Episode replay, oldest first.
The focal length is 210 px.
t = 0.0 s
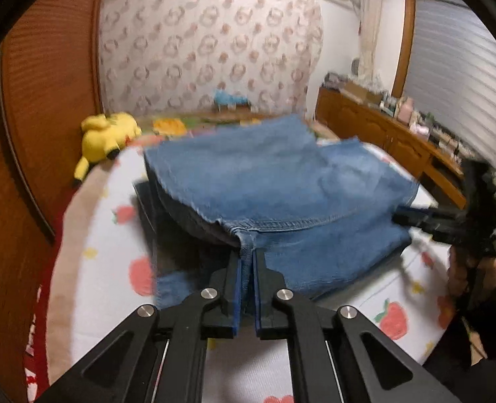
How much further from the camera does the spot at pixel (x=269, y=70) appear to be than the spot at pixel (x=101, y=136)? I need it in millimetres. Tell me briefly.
Just about 1111 mm.
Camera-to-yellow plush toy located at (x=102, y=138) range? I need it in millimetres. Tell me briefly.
Maybe 659 mm.
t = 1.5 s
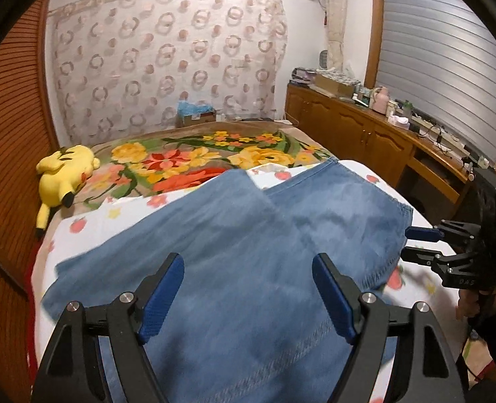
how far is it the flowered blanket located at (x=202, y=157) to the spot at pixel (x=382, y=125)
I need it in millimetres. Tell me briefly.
About 1230 mm apart.
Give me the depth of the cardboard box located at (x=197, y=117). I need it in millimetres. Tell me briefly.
It's about 1637 mm away.
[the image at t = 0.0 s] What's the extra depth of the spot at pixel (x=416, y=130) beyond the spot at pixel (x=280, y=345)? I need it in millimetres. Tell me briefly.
It's 942 mm farther away.
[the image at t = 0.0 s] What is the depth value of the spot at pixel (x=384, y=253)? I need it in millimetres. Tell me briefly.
185 mm.
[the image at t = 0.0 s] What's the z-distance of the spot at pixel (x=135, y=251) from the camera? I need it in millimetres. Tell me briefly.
Roughly 188 mm from the viewpoint.
